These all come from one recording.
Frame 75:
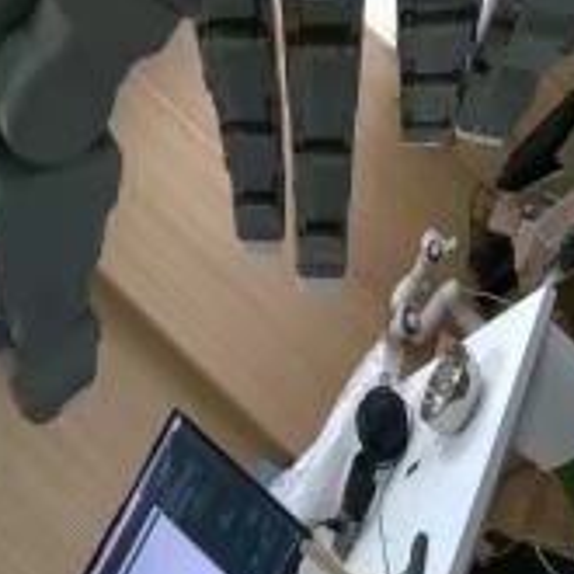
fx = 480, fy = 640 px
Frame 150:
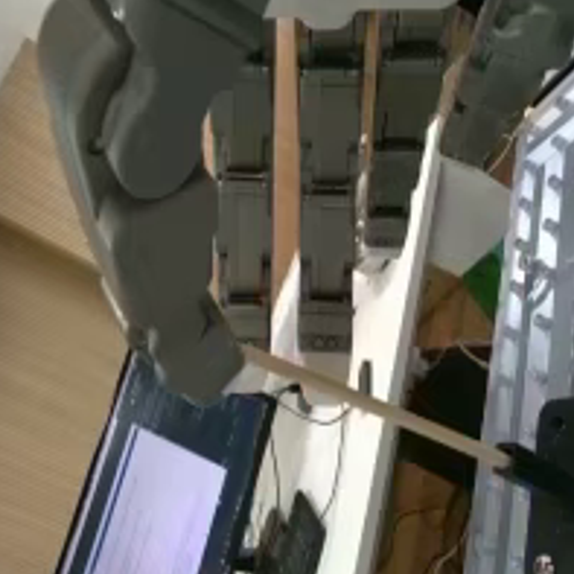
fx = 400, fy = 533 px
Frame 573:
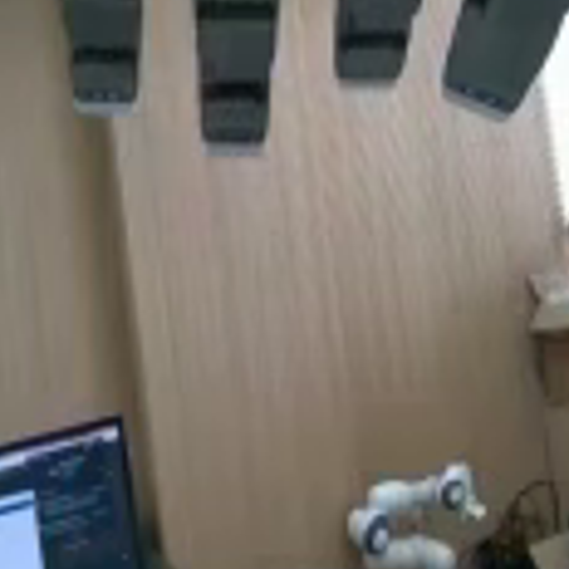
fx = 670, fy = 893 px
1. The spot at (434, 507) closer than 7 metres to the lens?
Yes.
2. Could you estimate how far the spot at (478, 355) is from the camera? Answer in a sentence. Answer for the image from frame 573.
The spot at (478, 355) sits 3.26 metres from the camera.
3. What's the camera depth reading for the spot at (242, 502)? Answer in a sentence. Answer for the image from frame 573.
Seen from the camera, the spot at (242, 502) lies at a depth of 2.60 metres.
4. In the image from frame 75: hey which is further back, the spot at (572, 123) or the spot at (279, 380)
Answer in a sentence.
Between the spot at (572, 123) and the spot at (279, 380), the more distant from the lens is the spot at (279, 380).
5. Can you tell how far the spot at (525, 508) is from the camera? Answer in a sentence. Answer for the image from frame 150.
The photo places the spot at (525, 508) at a depth of 0.21 metres.
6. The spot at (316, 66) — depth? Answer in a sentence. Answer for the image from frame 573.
The range from the camera to the spot at (316, 66) is 3.02 metres.
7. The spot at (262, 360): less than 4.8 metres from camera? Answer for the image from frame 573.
Yes.
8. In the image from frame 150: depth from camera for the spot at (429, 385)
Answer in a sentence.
Seen from the camera, the spot at (429, 385) lies at a depth of 0.93 metres.
